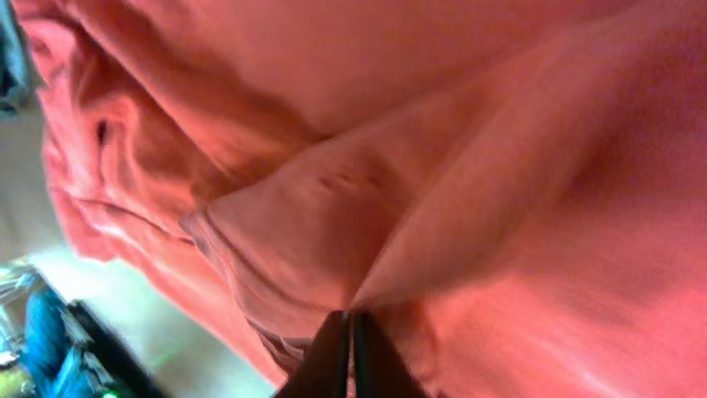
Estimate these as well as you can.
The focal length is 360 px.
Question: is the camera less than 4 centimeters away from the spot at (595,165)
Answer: no

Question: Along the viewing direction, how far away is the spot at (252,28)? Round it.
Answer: about 13 centimeters

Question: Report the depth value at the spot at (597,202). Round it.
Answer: about 8 centimeters

